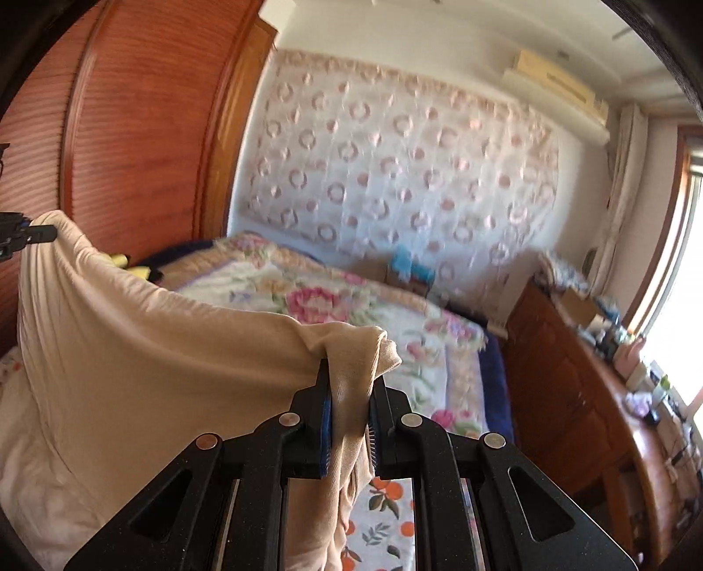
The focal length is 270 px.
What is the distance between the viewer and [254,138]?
5.974ft

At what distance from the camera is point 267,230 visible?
85.69 inches

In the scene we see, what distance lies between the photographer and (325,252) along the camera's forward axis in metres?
2.146

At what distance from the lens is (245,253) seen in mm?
1203

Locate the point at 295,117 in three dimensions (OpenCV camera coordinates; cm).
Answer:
(-40.5, -141.0, 170.2)

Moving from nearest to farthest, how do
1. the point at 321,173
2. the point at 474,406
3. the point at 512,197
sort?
the point at 474,406 < the point at 512,197 < the point at 321,173

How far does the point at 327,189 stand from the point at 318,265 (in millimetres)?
841

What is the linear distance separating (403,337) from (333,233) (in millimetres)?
1230

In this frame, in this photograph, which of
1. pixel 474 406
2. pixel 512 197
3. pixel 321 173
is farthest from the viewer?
pixel 321 173

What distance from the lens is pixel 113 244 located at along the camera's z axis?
72.9 centimetres

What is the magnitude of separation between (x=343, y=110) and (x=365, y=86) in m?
0.248

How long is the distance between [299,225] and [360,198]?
52.7cm

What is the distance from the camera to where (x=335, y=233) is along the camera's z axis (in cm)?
206.3

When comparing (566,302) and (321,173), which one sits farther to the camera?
(321,173)

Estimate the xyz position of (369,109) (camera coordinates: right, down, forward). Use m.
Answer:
(0.135, -1.365, 1.583)

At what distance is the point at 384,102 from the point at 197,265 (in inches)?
62.79

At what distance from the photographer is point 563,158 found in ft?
4.335

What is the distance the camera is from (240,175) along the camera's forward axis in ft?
6.506

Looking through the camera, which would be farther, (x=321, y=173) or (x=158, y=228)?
(x=321, y=173)

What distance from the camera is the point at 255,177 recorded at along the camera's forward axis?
6.510 ft

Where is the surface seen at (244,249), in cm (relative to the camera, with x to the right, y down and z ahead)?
(-49.0, -27.0, 122.1)

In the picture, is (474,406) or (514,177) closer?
(474,406)

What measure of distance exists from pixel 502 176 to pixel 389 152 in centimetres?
79.7
